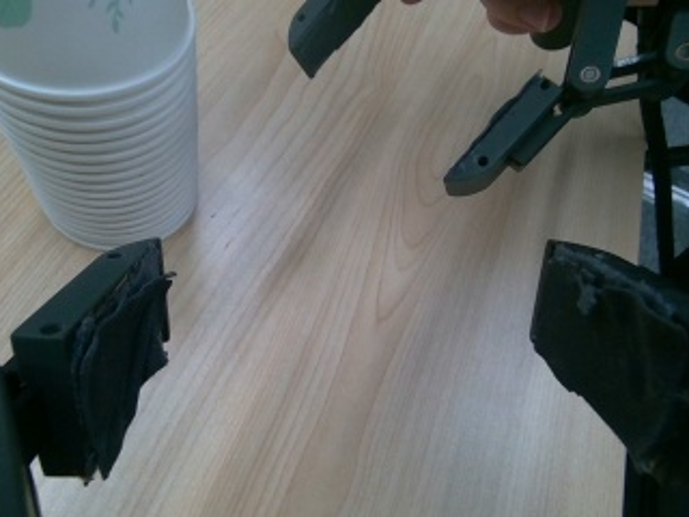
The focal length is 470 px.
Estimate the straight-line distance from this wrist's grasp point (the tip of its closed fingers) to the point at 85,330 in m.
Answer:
0.06

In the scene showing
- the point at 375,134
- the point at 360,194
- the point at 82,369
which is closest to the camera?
the point at 82,369

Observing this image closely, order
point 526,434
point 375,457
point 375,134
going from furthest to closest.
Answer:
1. point 375,134
2. point 526,434
3. point 375,457

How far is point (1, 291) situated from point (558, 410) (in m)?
0.25

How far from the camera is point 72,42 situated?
0.11 metres

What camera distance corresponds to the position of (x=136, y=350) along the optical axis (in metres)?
0.08

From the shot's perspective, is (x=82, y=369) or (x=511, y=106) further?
(x=511, y=106)

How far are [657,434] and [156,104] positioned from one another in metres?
0.15

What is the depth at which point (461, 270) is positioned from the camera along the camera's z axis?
0.817 feet

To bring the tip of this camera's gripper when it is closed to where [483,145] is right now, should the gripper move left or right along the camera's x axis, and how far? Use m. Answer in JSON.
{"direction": "right", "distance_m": 0.041}

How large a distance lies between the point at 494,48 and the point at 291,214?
21.7 cm

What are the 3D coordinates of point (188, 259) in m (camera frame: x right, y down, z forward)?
(-0.073, 0.000, 0.212)

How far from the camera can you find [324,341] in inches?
8.32

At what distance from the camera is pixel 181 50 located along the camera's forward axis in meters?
0.14

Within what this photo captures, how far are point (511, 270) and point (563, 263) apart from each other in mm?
171

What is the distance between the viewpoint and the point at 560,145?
31.5 centimetres

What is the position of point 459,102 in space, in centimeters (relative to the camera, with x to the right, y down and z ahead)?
(7.4, -10.1, 31.0)

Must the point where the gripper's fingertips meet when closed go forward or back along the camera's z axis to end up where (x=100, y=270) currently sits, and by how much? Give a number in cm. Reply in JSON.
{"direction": "back", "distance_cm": 3.4}

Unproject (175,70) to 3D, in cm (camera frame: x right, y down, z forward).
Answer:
(-5.3, -5.9, 14.3)

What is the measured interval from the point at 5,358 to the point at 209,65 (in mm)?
191

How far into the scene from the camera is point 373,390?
20.7cm

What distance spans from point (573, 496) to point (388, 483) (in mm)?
83

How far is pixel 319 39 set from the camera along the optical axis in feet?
0.57

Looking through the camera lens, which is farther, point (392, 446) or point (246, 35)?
point (246, 35)

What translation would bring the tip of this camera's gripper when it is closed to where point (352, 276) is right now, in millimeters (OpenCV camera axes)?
(4, 1, 117)

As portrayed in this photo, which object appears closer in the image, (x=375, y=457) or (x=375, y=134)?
(x=375, y=457)

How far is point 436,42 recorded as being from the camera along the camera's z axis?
0.33 metres
